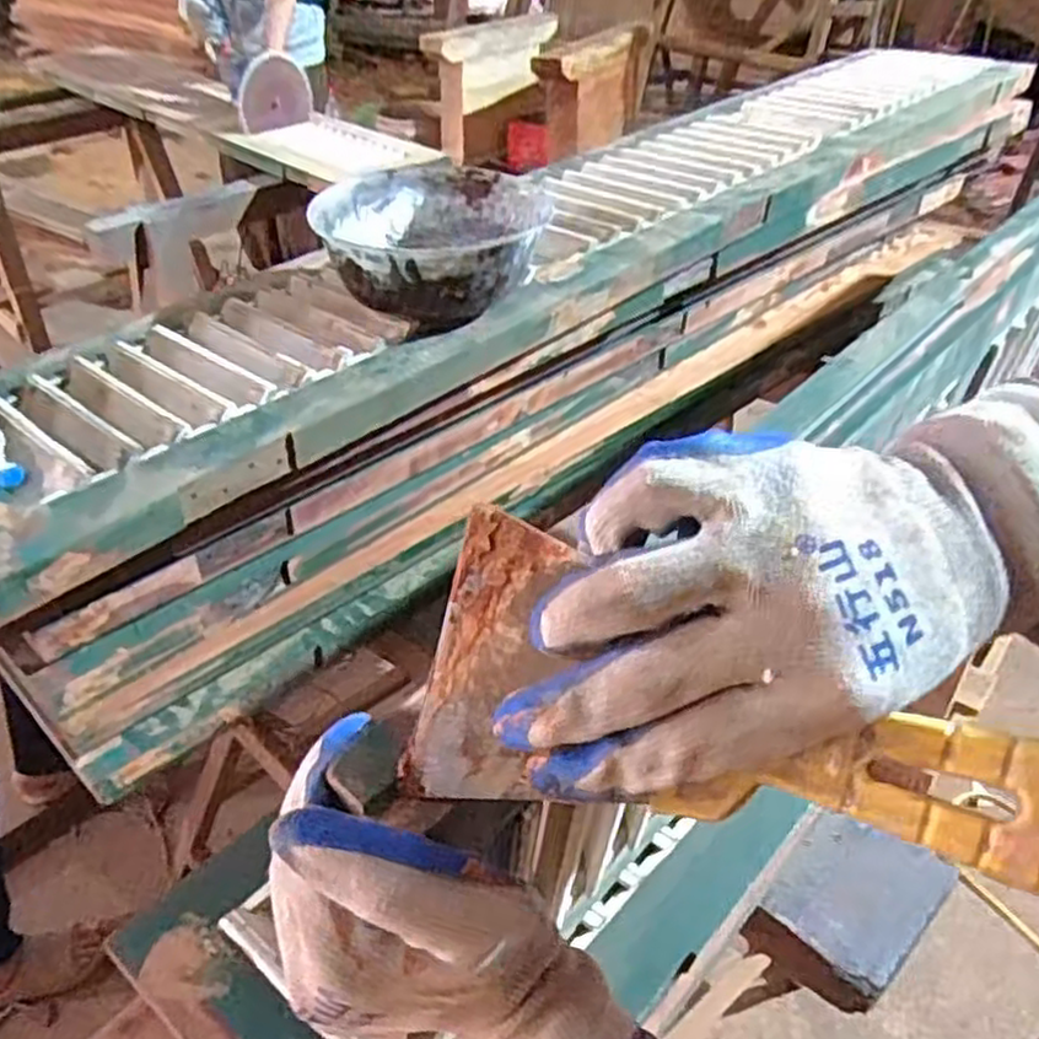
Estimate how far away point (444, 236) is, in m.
0.758
